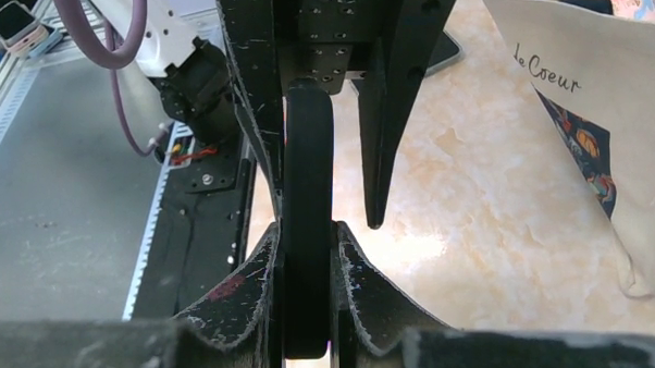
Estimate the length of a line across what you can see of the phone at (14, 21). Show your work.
Physical size ~ 7.2 cm
Opposite edges: (0, 34), (28, 10)
Size in the image = sqrt((28 - 0)**2 + (34 - 10)**2) = 37 px
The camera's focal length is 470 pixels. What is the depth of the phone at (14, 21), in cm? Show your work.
Depth = focal length * physical size / size in the image = 470 * 7.2 / 37 = 91.5 cm
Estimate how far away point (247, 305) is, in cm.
8.3
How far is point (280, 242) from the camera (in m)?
0.118
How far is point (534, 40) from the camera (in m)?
0.371
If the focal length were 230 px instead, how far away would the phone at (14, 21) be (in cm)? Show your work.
Depth = focal length * physical size / size in the image = 230 * 7.2 / 37 = 44.8 cm
